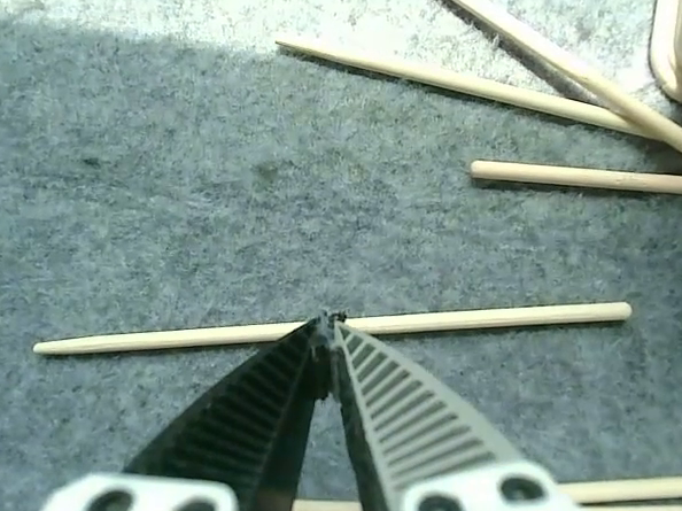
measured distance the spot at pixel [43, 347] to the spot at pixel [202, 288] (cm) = 6
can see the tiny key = NO
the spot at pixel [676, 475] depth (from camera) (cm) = 15
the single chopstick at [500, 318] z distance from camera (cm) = 16
